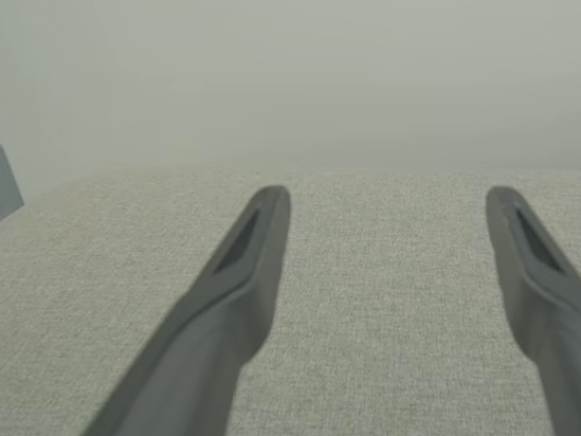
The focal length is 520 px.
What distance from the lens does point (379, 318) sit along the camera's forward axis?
0.298 m

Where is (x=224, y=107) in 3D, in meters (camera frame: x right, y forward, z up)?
(-0.098, 0.820, 0.171)

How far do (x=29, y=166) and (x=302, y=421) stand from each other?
882mm

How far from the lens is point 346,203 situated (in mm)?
417

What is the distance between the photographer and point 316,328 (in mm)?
301

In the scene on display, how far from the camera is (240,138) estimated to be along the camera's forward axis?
842mm

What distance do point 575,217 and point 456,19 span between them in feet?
1.295

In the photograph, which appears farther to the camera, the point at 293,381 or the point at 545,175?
the point at 545,175

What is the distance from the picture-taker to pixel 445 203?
1.305 feet

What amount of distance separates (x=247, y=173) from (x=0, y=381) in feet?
0.853

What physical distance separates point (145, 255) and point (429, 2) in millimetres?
488

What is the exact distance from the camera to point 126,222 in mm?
441

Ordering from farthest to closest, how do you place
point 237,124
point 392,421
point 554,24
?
1. point 237,124
2. point 554,24
3. point 392,421

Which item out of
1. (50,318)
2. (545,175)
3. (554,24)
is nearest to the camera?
(50,318)

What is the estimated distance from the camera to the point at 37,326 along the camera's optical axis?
0.344m

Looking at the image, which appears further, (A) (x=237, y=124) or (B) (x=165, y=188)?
(A) (x=237, y=124)

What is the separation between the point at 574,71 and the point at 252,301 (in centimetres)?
71.1

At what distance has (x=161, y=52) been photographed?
799 millimetres

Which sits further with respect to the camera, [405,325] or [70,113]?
[70,113]

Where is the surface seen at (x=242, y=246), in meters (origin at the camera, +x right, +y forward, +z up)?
(-0.008, 0.092, -0.005)

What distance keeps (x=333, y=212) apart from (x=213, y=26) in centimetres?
46.2

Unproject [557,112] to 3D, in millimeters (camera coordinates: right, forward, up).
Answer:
(376, 674, 148)

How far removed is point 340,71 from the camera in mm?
736
